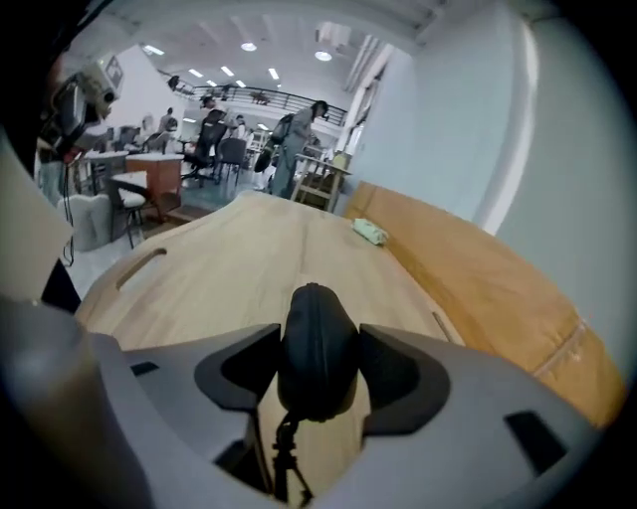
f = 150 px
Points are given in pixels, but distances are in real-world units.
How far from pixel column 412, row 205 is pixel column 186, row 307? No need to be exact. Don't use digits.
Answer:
eighty-three centimetres
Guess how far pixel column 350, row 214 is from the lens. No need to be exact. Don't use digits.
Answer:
one hundred thirty-one centimetres
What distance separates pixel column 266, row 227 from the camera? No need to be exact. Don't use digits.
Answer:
forty-three centimetres
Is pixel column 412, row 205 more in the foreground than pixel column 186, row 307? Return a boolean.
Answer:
false
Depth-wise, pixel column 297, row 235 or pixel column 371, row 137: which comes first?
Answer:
pixel column 297, row 235
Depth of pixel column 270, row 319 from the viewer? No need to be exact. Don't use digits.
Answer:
twenty centimetres
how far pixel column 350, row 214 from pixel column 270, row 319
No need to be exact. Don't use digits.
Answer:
one hundred twenty-four centimetres
